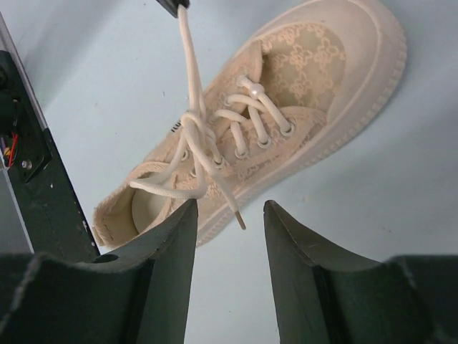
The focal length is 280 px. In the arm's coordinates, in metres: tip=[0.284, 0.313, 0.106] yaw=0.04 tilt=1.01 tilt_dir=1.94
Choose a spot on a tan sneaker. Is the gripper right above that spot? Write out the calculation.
Tan sneaker: pixel (308, 82)
Spot straight below the gripper: (281, 198)
Error right in the image ≈ 0.033 m
Error up in the image ≈ 0.076 m
Image right, in the arm's axes = (cos(yaw), sin(yaw)) = (cos(0.04), sin(0.04)) = (0.999, 0.040)
Image up, in the arm's axes = (-sin(yaw), cos(yaw)) = (-0.040, 0.999)
Move = error right * image right + error up * image up = 0.033 * (0.999, 0.040) + 0.076 * (-0.040, 0.999) = (0.030, 0.077) m
New position = tip + move = (0.284, 0.313) + (0.030, 0.077) = (0.314, 0.390) m
Distance to move = sqrt(0.030^2 + 0.077^2) = 0.083 m
Lined up (within 0.02 m)? 0.083 >= 0.02, so no
